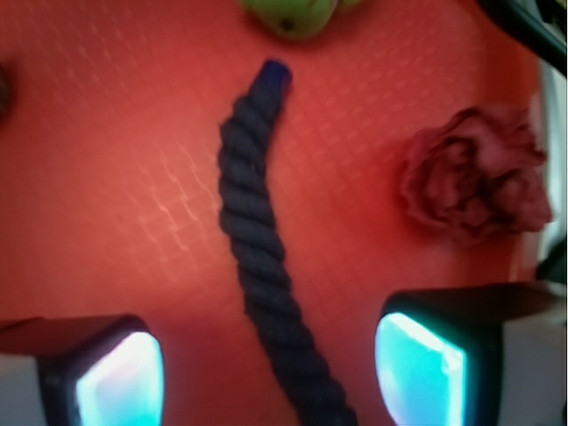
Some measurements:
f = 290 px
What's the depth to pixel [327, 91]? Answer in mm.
about 112mm
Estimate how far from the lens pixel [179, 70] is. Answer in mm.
about 109mm
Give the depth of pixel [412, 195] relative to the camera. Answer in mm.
about 98mm
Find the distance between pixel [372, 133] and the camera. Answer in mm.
about 111mm
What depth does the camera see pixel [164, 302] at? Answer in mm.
about 99mm
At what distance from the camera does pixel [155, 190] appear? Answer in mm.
about 103mm
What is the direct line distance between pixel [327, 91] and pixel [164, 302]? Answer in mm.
about 98mm
